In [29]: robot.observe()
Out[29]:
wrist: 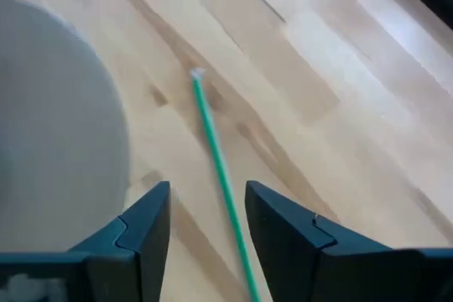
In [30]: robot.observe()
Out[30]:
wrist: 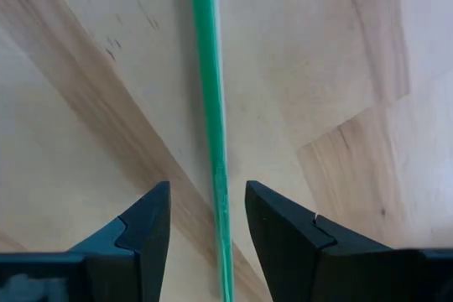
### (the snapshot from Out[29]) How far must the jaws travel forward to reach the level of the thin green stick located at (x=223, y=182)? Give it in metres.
About 0.118 m, forward only.

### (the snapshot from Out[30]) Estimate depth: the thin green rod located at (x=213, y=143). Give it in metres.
0.109 m from the camera.

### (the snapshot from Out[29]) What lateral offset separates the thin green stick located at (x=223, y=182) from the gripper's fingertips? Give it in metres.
My estimate is 0.020 m right.

